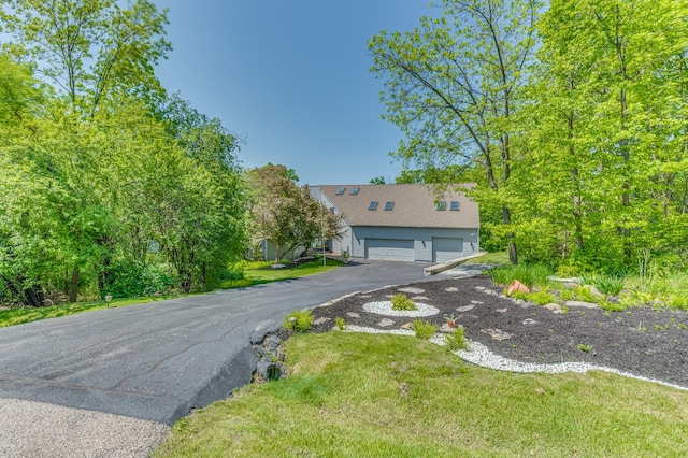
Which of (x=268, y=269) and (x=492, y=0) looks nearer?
(x=492, y=0)

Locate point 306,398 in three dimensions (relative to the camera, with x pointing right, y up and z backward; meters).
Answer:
(-0.43, -1.98, -3.49)

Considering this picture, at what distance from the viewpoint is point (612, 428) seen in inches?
115

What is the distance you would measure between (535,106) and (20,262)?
52.7 ft

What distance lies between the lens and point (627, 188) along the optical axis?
836 cm

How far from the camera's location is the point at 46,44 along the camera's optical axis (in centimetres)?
1359

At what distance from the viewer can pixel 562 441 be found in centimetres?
279

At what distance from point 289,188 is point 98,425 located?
1748 centimetres

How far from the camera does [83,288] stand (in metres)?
11.9

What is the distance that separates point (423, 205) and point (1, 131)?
21.1m

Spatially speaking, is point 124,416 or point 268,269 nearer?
point 124,416

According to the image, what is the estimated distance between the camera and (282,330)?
560 cm

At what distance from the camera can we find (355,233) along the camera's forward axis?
22.4 meters

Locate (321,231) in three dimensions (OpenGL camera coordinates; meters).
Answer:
(-1.42, -0.17, -19.20)

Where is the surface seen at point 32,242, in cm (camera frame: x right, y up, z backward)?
(-876, -38, -840)

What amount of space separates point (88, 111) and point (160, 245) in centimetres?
881

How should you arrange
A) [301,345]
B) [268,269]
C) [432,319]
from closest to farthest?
[301,345], [432,319], [268,269]

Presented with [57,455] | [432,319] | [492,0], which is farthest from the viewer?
[492,0]

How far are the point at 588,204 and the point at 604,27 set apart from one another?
16.8 ft

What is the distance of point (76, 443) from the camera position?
8.66ft

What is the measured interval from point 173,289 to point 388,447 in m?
11.1

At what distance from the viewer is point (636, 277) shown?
767cm

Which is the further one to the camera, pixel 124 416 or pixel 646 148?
pixel 646 148
